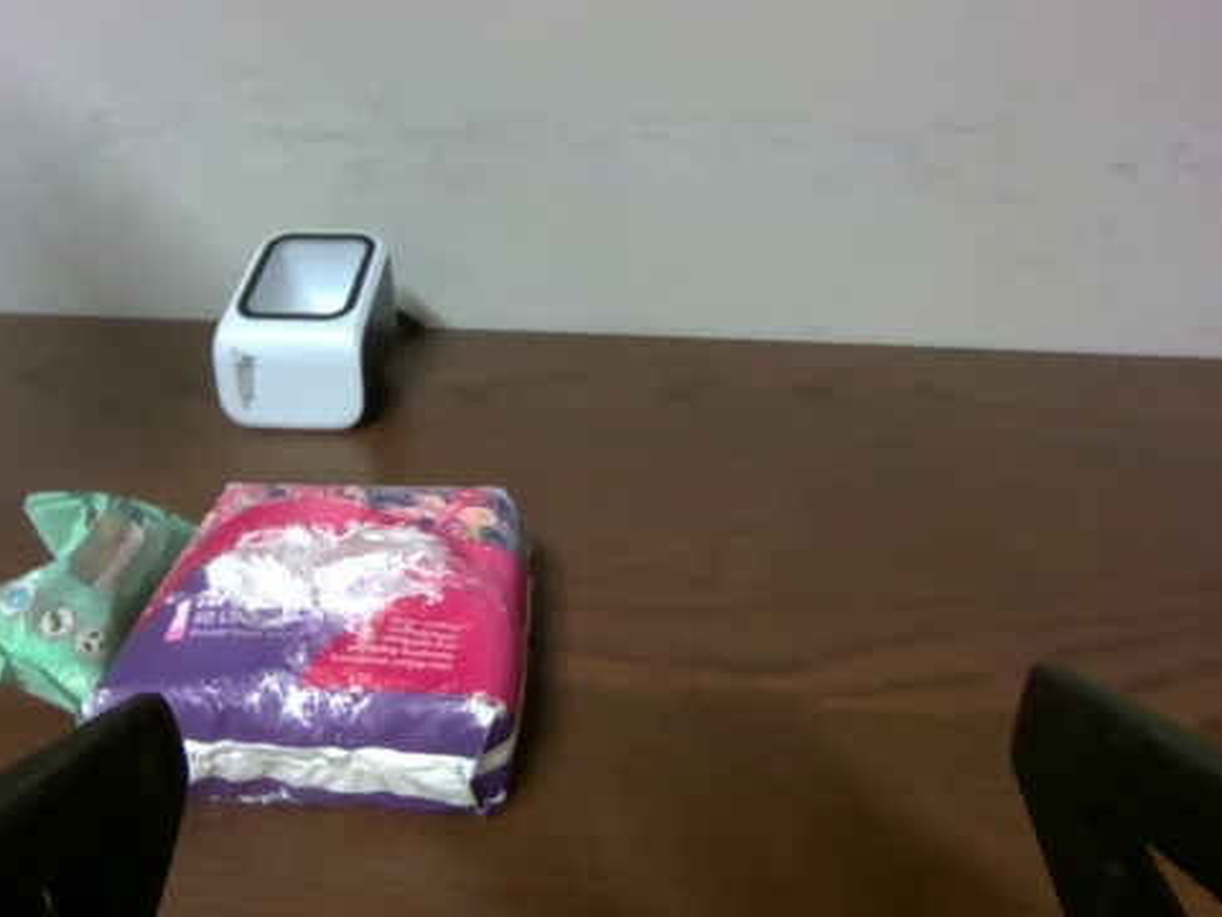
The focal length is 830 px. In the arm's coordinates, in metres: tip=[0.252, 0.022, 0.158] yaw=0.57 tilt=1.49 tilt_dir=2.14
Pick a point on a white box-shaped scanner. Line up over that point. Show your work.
White box-shaped scanner: at (309, 322)
Where the gripper would land: below the picture
Gap right in the picture ≈ -0.157 m
Gap up in the picture ≈ 0.381 m
Picture right, in the arm's axes = (cos(yaw), sin(yaw)) = (cos(0.57), sin(0.57)) = (0.842, 0.540)
Picture up, in the arm's axes = (-sin(yaw), cos(yaw)) = (-0.540, 0.842)
Move = gap right · picture right + gap up · picture up = -0.157 · (0.842, 0.540) + 0.381 · (-0.540, 0.842) = (-0.338, 0.236) m
New position = tip + move = (0.252, 0.022) + (-0.338, 0.236) = (-0.086, 0.258) m
Length of the move = √((-0.338)² + 0.236²) = 0.412 m
Lined up before the move (within 0.02 m)? 0.412 ≥ 0.02, so no
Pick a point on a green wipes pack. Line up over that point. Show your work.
Green wipes pack: at (42, 625)
Where the gripper would land: below the picture
Gap right in the picture ≈ -0.193 m
Gap up in the picture ≈ 0.158 m
Picture right, in the arm's axes = (cos(yaw), sin(yaw)) = (cos(0.57), sin(0.57)) = (0.842, 0.540)
Picture up, in the arm's axes = (-sin(yaw), cos(yaw)) = (-0.540, 0.842)
Move = gap right · picture right + gap up · picture up = -0.193 · (0.842, 0.540) + 0.158 · (-0.540, 0.842) = (-0.248, 0.029) m
New position = tip + move = (0.252, 0.022) + (-0.248, 0.029) = (0.004, 0.051) m
Length of the move = √((-0.248)² + 0.029²) = 0.250 m
Lined up before the move (within 0.02 m)? 0.250 ≥ 0.02, so no
